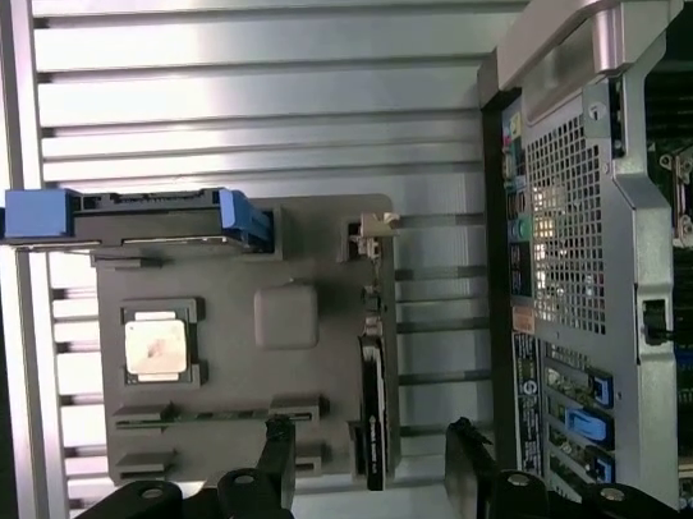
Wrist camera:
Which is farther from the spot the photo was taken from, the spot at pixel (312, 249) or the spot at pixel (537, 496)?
the spot at pixel (312, 249)
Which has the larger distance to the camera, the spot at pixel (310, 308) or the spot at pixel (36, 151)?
the spot at pixel (36, 151)
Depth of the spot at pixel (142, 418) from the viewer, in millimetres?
342 mm
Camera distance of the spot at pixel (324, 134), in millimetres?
380 mm
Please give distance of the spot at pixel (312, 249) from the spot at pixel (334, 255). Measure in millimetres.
16 mm
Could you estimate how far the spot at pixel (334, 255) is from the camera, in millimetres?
373 mm
